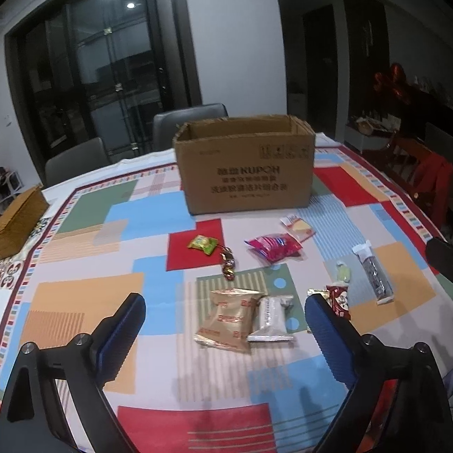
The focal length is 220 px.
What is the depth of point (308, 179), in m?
0.345
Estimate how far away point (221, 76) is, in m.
1.120
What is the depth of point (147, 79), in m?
1.145
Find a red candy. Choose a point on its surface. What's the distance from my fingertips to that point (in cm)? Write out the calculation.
Where the fingertips would meet: at (224, 292), depth ~ 13.1 cm
Red candy: at (274, 247), depth ~ 29.4 cm
Ahead = object depth - fingertip depth = 29.4 - 13.1 = 16.3 cm
Right of the fingertips ~ 7.0 cm
Down from the fingertips ~ -2.0 cm
Straight-line distance = sqrt(ahead**2 + right**2 + down**2) = sqrt(16.3**2 + 7.0**2 + (-2.0)**2) = 17.9 cm
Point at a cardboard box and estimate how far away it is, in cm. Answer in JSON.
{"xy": [235, 163], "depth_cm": 33.2}
